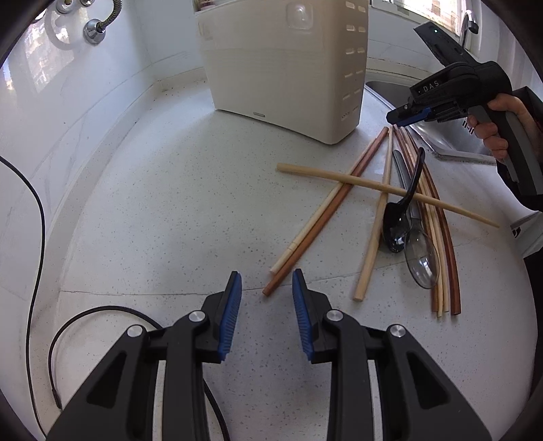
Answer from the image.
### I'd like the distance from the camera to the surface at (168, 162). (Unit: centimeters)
That's 22.3 cm.

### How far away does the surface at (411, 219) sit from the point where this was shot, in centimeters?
Maybe 14.1 cm.

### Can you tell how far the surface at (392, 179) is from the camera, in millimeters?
About 175 mm from the camera.

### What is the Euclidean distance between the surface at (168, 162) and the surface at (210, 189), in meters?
roughly 0.087 m

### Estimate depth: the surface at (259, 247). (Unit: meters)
Estimated at 0.149 m.

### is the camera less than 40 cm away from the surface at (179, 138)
yes

